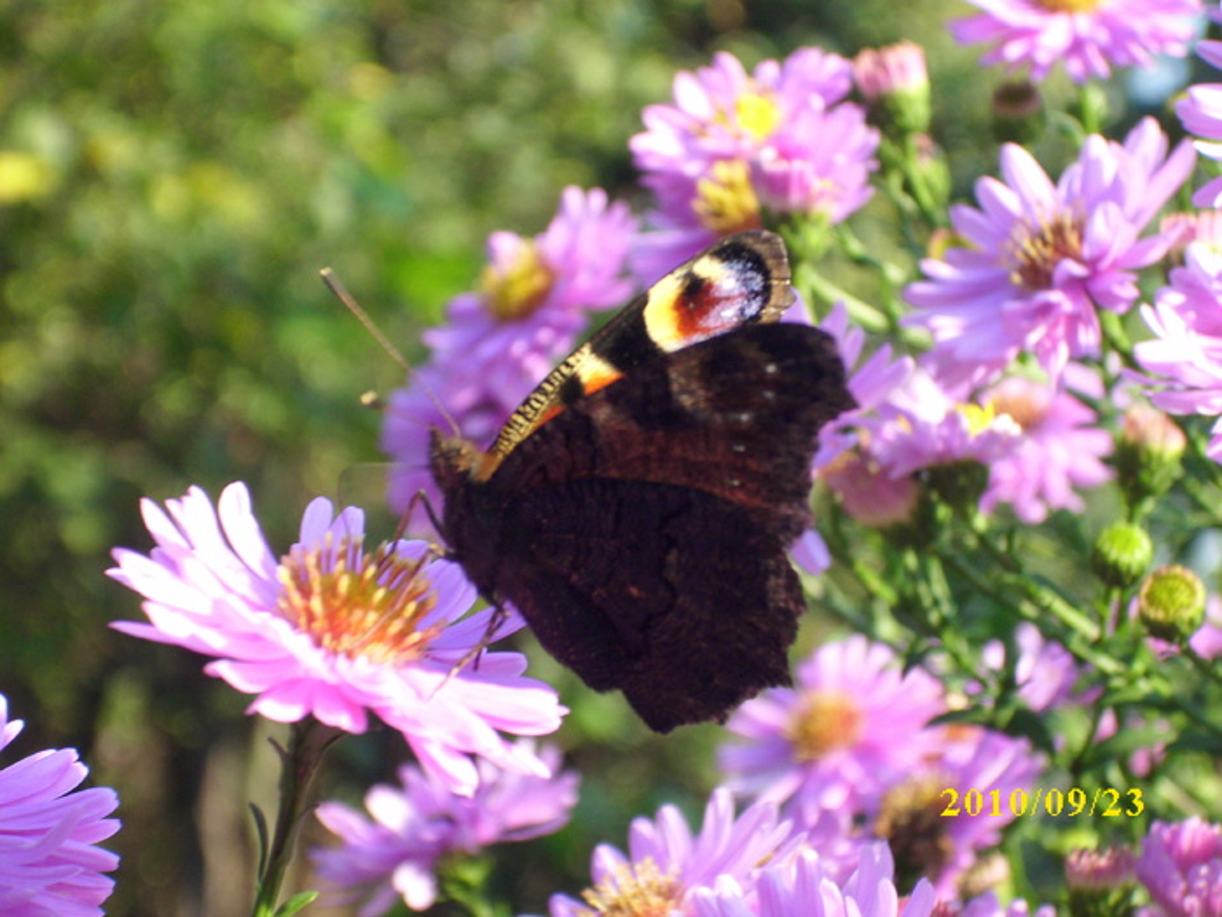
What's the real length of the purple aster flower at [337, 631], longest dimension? 34 millimetres
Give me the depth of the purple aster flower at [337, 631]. 151 millimetres
